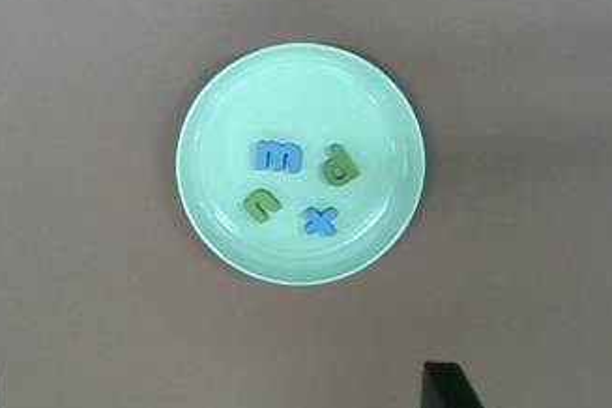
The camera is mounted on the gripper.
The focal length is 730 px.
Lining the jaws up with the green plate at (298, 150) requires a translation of 0.047 metres to the right and 0.006 metres up.
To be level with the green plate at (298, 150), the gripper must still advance 0.441 metres.
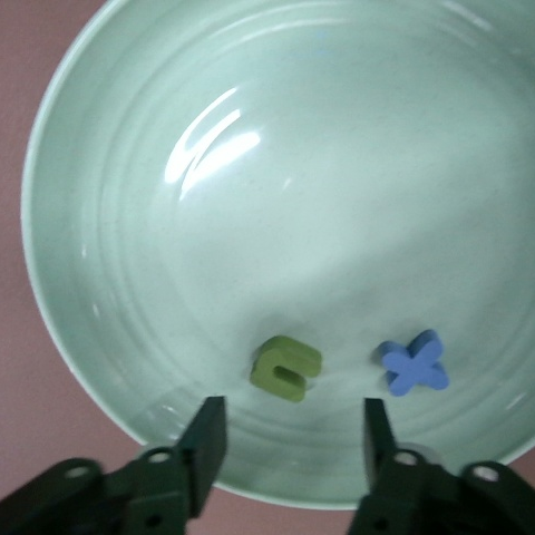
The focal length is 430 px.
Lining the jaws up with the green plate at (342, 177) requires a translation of 0.018 metres to the right and 0.096 metres up.
